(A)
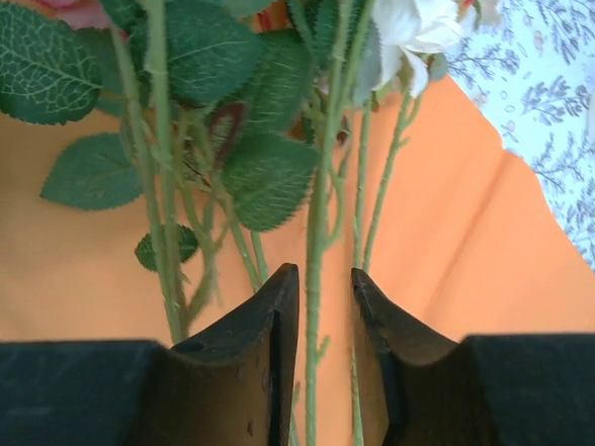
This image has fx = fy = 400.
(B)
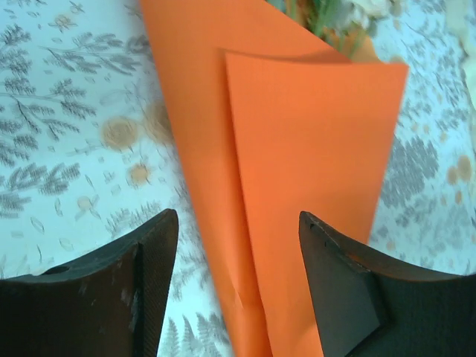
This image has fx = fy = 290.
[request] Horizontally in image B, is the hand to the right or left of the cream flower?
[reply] Right.
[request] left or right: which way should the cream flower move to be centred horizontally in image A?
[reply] Left.
